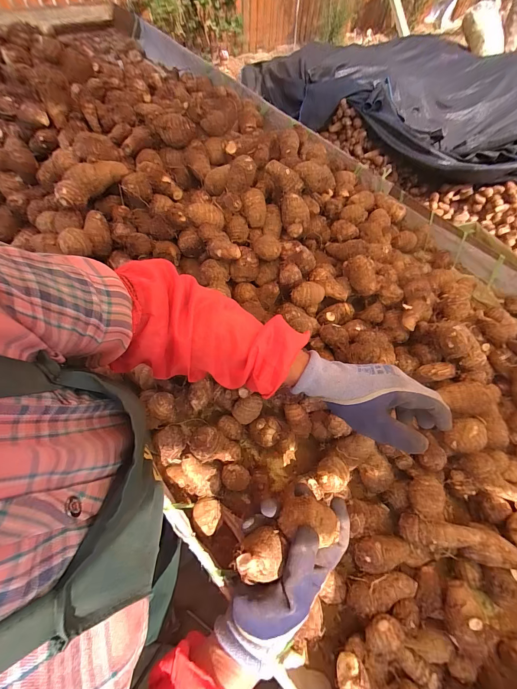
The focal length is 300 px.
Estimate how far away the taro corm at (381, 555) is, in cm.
42.1
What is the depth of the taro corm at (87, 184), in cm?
52.2
